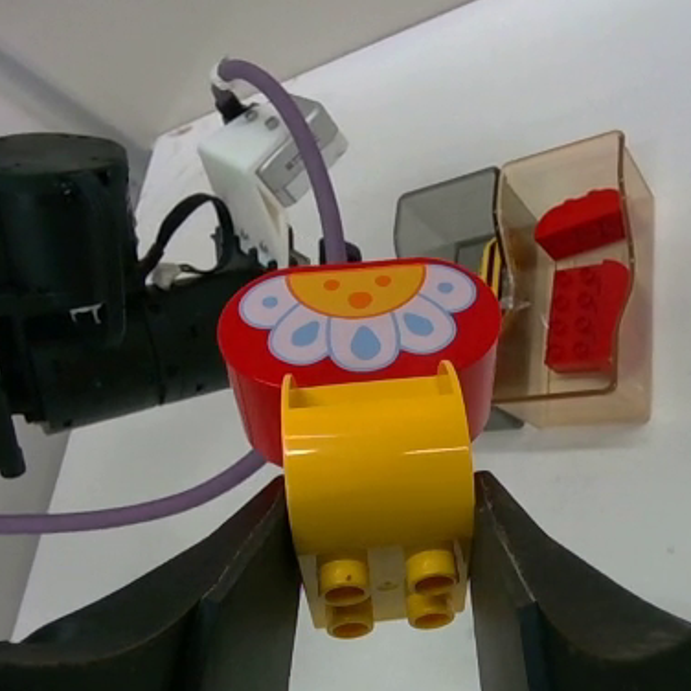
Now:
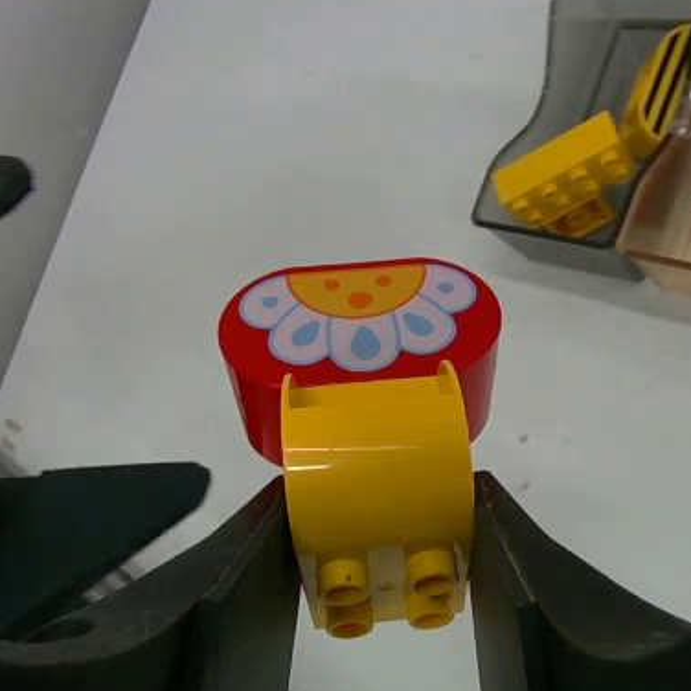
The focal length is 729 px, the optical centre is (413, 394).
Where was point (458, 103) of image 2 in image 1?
hidden
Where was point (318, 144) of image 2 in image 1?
hidden
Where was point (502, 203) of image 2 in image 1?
hidden
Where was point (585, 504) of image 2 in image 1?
hidden
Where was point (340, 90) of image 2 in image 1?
hidden
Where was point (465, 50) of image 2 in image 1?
hidden
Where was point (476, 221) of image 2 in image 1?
hidden
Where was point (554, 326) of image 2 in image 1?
hidden
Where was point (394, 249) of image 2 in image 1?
hidden
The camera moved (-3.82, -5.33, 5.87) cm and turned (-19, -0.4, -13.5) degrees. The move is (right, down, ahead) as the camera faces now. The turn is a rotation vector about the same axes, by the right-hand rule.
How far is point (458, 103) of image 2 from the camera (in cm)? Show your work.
Same point in image 1: hidden, so can't triangulate
Estimated depth ≈ 46.8 cm
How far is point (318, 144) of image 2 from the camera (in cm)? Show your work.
Same point in image 1: hidden, so can't triangulate
Estimated depth ≈ 52.9 cm
